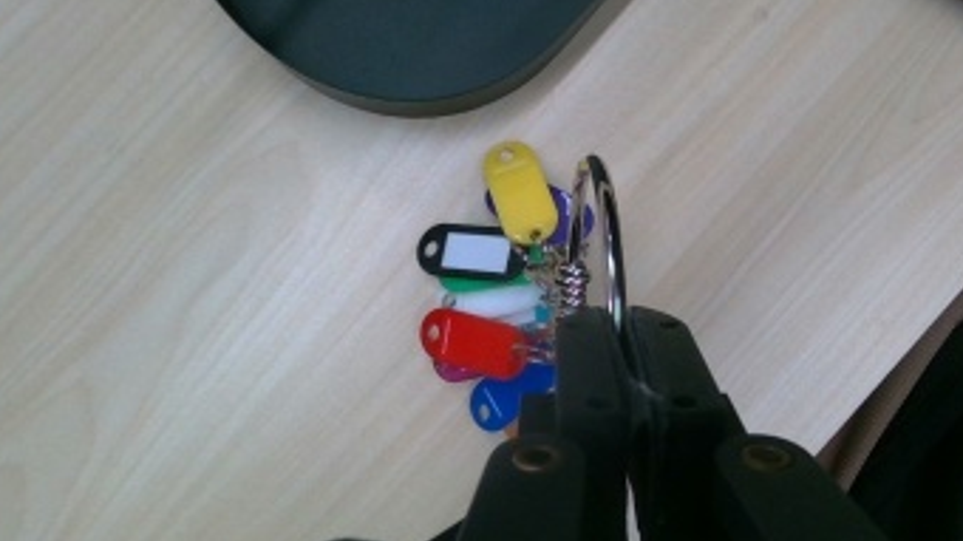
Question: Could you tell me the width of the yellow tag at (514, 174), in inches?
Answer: 0.8 in

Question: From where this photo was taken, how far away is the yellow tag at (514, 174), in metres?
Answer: 0.235 m

